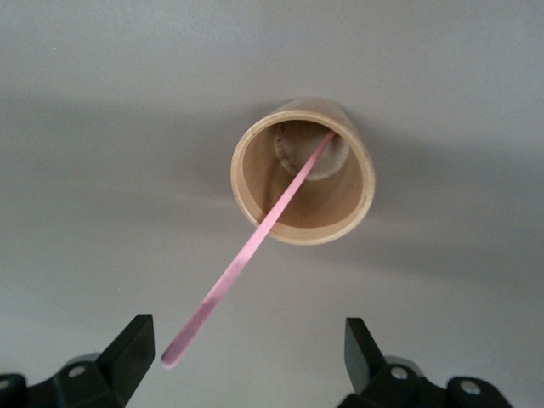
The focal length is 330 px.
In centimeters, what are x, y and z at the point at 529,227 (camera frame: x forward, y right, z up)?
(30.6, 23.9, -2.1)

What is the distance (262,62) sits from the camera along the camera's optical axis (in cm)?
28.6

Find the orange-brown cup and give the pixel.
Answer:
(302, 184)

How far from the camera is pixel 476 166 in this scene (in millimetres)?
292

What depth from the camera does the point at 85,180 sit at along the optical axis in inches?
13.90

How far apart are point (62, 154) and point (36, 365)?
0.342 metres

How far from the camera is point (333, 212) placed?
0.759 feet

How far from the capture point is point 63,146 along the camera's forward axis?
0.342 m

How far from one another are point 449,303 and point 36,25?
19.27 inches

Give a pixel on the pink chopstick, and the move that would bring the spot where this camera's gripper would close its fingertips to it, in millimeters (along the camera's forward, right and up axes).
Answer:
[254, 247], offset (10, 0, 37)

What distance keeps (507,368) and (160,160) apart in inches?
17.45

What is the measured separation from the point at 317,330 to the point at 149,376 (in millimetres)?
251

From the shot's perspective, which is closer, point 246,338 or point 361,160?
point 361,160

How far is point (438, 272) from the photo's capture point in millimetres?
335

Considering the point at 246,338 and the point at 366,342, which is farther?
the point at 246,338

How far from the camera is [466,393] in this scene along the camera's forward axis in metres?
0.093

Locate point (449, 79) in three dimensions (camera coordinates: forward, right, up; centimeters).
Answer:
(27.1, 14.5, 10.5)

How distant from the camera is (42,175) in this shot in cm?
35.8

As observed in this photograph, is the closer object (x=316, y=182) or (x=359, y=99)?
(x=359, y=99)
